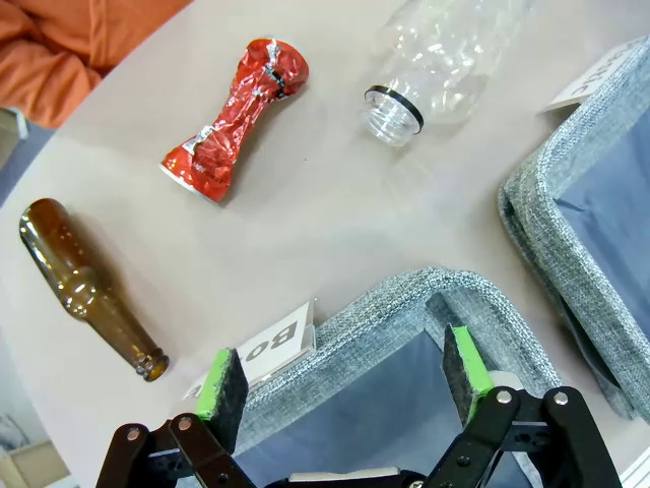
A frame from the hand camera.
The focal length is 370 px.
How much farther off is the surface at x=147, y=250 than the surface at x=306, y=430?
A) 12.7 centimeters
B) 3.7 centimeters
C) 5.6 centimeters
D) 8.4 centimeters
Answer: B) 3.7 centimeters
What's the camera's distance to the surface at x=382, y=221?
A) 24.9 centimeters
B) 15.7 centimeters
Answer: A) 24.9 centimeters
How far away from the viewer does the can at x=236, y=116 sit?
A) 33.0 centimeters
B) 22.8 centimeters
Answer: B) 22.8 centimeters
